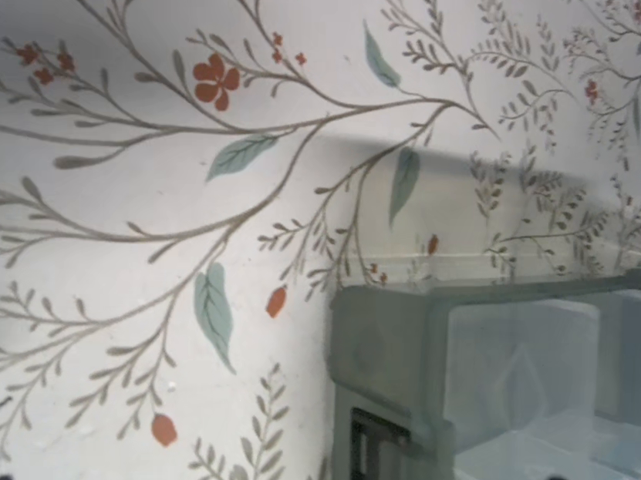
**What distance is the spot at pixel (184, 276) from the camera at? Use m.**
It's about 0.150m away.

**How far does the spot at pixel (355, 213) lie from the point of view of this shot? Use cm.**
Looks like 19.6cm.

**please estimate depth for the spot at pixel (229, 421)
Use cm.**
16.3cm from the camera.

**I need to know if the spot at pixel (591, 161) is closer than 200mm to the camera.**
No

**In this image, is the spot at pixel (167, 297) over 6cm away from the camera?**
Yes

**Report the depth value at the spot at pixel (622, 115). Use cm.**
35.4cm from the camera.

